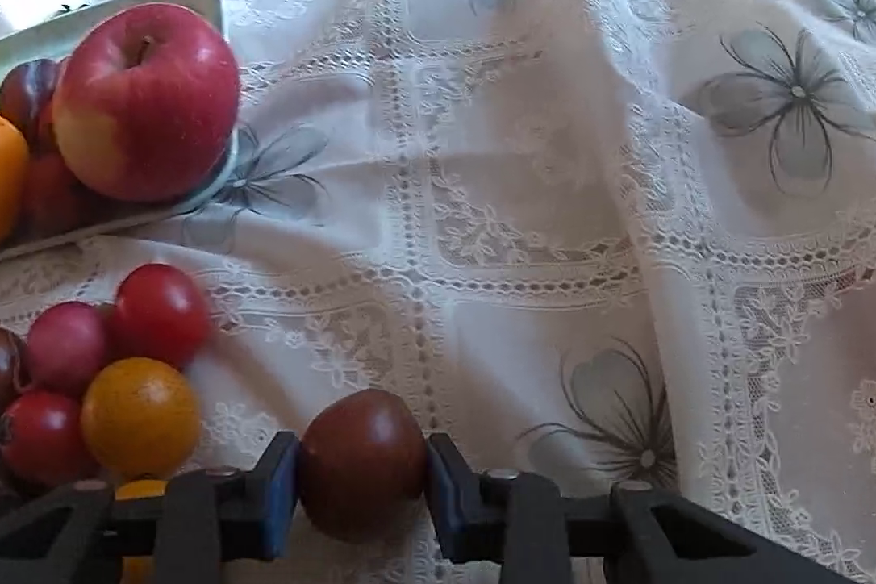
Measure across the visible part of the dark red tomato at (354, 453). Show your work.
Real span ~ 3.1 cm
Opposite edges: (331, 405), (392, 529)
Span in pixels = sqrt((392 - 331)**2 + (529 - 405)**2) = 138 px
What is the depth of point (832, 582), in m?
0.050
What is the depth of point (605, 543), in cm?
8.5
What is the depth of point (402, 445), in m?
0.125
